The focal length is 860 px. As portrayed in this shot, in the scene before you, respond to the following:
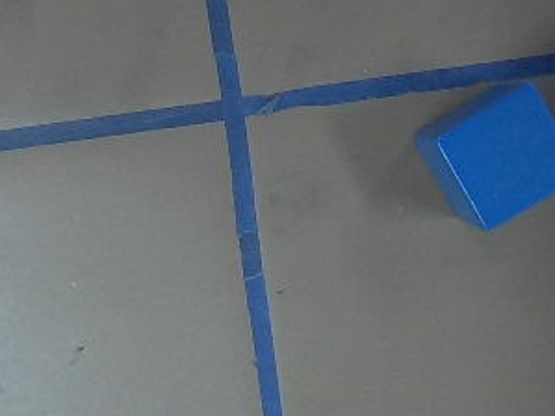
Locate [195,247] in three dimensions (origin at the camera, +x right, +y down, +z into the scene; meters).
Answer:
(-0.041, 0.020, 0.432)

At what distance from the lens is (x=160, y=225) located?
0.43 metres

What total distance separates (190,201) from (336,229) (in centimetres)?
7.5

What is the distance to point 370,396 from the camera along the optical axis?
0.45 meters

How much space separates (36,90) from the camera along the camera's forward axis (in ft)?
1.38

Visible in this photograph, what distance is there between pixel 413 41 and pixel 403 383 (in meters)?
0.17

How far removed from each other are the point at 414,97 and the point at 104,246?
0.556 ft

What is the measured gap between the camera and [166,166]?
1.400 feet

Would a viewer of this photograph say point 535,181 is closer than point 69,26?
Yes

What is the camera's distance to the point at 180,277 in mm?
433

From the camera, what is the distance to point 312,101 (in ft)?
1.40

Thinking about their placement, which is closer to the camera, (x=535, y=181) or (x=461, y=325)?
(x=535, y=181)

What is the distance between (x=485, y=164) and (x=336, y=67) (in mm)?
90

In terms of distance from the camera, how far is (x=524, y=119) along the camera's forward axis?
15.07 inches

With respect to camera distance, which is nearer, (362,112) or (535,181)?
(535,181)

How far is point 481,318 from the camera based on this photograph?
0.44 m

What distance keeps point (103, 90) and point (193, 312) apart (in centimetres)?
11.9

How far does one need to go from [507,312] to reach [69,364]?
8.90 inches

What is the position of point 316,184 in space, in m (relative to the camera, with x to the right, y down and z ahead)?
(0.019, -0.011, 0.432)

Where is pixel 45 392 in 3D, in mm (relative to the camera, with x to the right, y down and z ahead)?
(-120, 95, 436)

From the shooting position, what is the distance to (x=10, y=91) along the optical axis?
1.375 ft
